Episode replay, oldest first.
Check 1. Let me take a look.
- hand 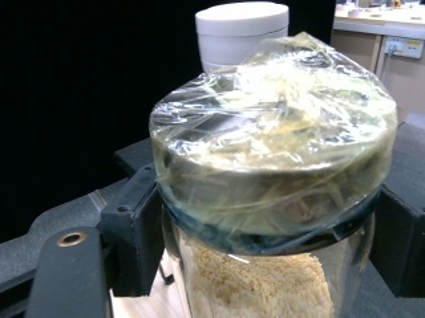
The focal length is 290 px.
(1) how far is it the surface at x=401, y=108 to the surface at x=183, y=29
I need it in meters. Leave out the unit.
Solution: 1.19
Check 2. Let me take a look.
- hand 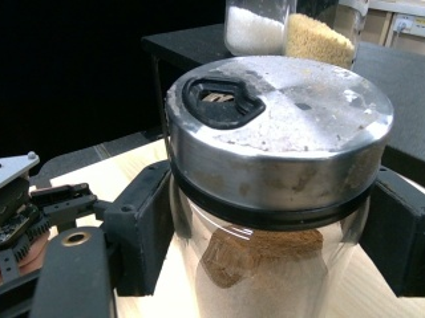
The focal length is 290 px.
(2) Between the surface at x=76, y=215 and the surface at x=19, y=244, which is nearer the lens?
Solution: surface at x=19, y=244
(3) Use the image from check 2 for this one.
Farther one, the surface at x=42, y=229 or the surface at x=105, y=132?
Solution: surface at x=105, y=132
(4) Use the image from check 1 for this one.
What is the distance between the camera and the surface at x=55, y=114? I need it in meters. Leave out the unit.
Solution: 1.12
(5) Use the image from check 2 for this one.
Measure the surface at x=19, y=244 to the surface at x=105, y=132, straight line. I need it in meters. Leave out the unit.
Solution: 1.21
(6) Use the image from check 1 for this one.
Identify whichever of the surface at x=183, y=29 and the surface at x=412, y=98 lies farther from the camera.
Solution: surface at x=412, y=98
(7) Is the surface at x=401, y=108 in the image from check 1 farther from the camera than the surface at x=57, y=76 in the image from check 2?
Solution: Yes.
